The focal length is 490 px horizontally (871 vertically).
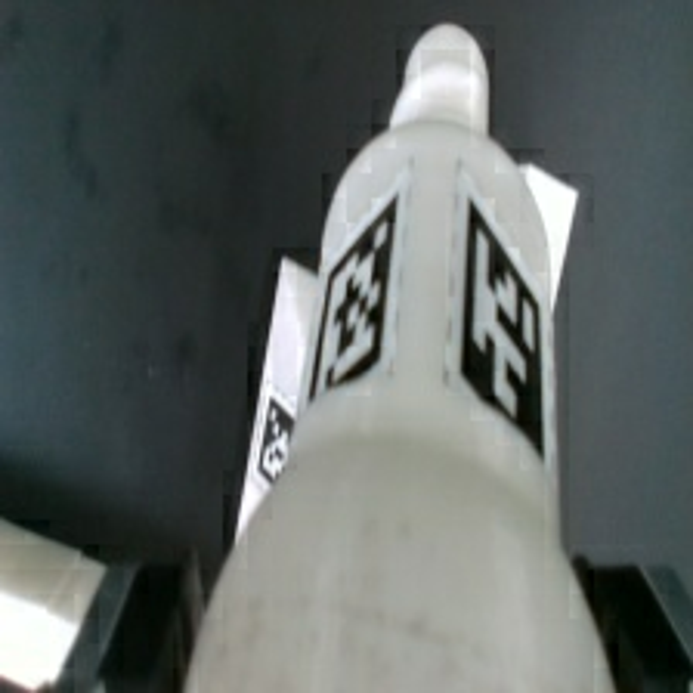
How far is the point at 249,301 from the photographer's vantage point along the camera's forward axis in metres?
0.215

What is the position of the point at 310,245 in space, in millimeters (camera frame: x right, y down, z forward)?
(-18, -23, 214)

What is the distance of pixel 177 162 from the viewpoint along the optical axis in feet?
0.683

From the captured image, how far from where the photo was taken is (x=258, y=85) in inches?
8.18

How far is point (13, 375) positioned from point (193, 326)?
0.253ft

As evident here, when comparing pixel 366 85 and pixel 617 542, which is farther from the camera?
pixel 617 542

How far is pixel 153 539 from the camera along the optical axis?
22.1 centimetres

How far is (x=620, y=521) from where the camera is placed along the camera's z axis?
0.770 ft

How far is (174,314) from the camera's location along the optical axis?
0.699ft

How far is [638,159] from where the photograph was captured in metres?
0.220

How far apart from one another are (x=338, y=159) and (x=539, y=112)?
89 mm

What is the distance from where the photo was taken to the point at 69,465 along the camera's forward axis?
216 mm

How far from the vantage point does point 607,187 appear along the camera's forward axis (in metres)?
0.220

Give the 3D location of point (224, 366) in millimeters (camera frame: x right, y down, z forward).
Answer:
(-56, 6, 216)

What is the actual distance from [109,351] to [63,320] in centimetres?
2.0

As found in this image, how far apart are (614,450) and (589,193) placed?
0.069m

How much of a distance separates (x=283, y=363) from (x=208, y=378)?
38mm

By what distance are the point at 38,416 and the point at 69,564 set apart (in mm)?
39

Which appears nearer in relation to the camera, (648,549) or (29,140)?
(29,140)

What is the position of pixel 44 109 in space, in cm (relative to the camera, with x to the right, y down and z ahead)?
(-12.7, -5.4, 20.3)
